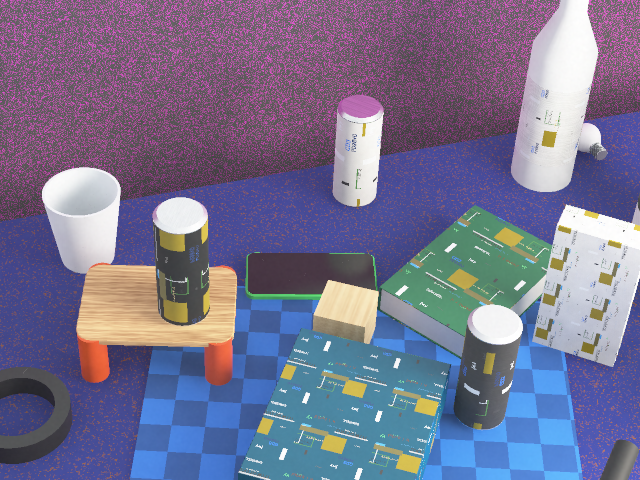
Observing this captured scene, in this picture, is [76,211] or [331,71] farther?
[331,71]

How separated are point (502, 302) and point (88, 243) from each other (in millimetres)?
457

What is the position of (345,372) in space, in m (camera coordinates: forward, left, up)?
(1.305, -0.025, -0.131)

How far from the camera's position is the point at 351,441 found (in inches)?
48.81

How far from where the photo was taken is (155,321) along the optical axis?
1343mm

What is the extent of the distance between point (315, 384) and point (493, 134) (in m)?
0.734

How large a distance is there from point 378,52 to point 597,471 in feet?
2.237

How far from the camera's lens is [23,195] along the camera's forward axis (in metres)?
1.718

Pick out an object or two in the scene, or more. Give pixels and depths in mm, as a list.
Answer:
- cup [84, 231]: 1428 mm
- can [181, 261]: 1274 mm

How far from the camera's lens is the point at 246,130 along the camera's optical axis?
176.3 centimetres

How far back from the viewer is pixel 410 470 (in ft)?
3.993

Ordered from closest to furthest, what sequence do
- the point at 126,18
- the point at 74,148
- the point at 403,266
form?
the point at 403,266
the point at 126,18
the point at 74,148

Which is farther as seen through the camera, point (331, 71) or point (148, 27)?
point (331, 71)

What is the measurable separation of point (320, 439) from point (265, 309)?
0.244 metres

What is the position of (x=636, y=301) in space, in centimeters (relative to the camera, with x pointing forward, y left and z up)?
(148.5, -35.7, -6.9)

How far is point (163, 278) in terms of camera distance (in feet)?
4.256

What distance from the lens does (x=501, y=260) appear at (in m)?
1.471

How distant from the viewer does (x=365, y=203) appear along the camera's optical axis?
1.582 metres
